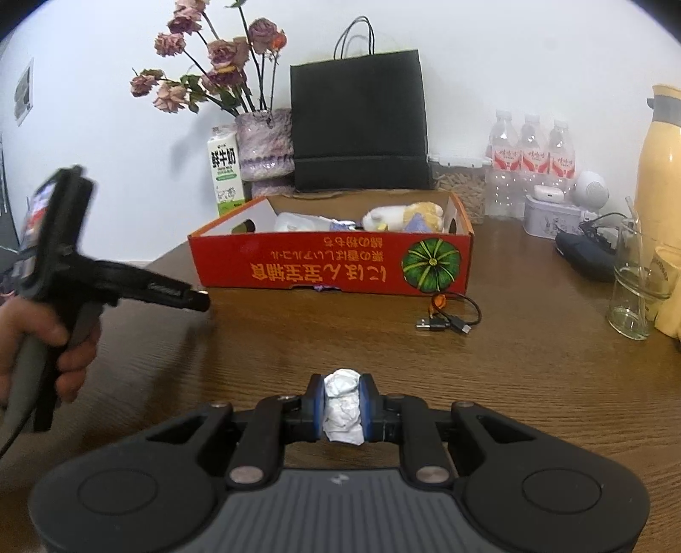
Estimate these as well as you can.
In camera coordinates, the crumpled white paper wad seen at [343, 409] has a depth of 11.7 centimeters.
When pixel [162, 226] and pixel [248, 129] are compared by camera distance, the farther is pixel [162, 226].
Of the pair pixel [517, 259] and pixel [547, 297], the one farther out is pixel [517, 259].
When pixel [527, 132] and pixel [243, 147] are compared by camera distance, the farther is pixel [243, 147].
